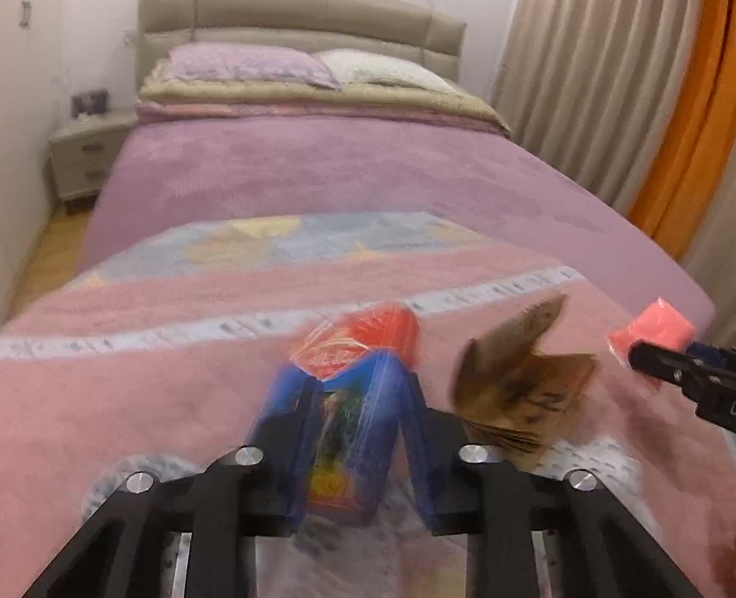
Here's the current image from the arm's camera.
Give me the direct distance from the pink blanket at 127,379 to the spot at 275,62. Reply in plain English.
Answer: The distance of the pink blanket at 127,379 from the spot at 275,62 is about 142.9 centimetres.
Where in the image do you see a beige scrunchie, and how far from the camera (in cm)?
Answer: No beige scrunchie in view, so I can't say.
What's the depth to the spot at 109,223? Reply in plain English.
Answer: Relative to the camera, the spot at 109,223 sits at a depth of 56.4 centimetres.
